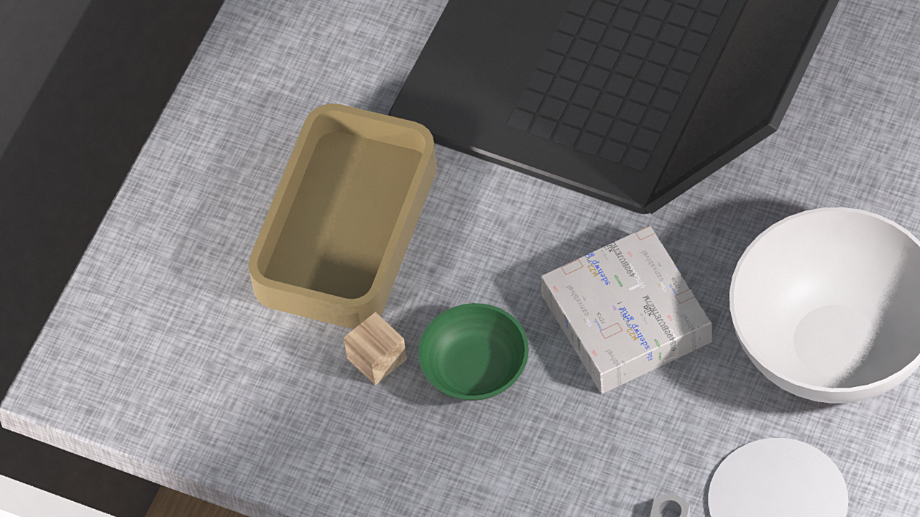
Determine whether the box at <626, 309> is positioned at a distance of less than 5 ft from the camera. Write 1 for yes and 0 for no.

0

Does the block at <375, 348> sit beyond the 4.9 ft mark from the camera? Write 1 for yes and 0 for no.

1

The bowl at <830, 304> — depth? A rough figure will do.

9 ft

